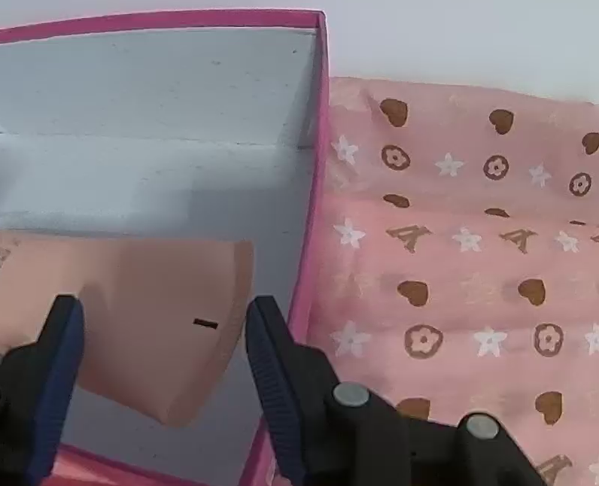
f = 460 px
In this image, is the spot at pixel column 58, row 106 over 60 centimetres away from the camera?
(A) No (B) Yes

A

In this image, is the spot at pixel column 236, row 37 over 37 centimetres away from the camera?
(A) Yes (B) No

B

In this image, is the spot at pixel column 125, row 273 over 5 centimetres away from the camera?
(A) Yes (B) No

A

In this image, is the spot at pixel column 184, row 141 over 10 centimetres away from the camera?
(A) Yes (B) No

A

